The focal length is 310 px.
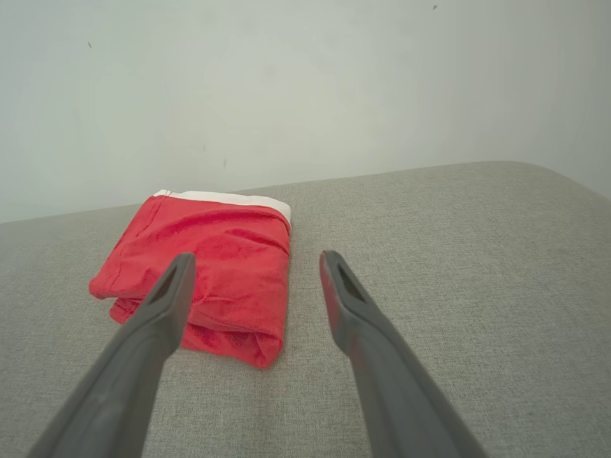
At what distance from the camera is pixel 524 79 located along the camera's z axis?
21.98 inches

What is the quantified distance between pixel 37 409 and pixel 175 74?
0.540m

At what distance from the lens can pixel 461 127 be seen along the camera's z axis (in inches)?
23.38

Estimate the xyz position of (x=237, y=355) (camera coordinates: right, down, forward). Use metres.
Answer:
(-0.044, 0.083, 0.194)

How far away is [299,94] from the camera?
0.565 metres

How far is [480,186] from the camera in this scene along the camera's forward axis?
1.276ft

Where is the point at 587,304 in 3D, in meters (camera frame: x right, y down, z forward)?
(0.194, 0.052, 0.226)

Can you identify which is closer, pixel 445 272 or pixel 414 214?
pixel 445 272

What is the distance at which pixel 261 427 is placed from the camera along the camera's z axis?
17.0 cm

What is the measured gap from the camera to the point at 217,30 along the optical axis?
517mm

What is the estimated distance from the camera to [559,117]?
0.586 m

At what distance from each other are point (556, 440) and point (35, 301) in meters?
0.412

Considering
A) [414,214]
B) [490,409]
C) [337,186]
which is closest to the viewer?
[490,409]

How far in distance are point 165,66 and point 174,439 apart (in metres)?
0.579

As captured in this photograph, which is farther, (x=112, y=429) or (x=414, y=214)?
(x=414, y=214)

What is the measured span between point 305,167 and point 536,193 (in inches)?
14.59

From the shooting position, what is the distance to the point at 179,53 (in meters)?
0.528

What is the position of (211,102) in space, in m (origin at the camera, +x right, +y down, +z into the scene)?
(-0.171, -0.231, 0.566)

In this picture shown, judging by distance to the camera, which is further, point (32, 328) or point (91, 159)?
point (91, 159)

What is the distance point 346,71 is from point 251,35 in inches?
6.59

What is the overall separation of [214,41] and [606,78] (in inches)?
25.58

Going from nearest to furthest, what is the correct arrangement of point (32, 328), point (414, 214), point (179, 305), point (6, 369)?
point (179, 305) < point (6, 369) < point (32, 328) < point (414, 214)

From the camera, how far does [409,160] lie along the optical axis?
24.40 inches
